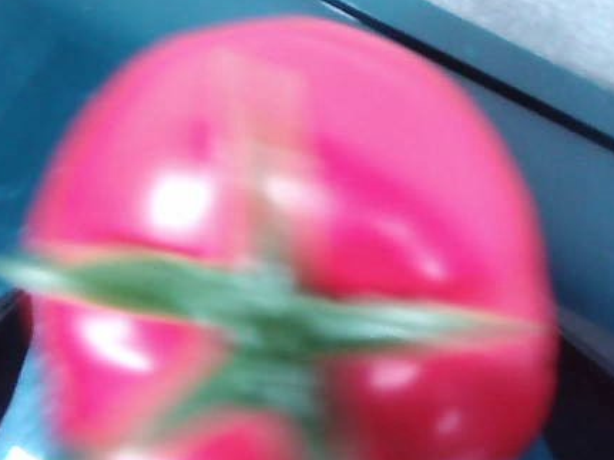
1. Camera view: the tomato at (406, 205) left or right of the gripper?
right
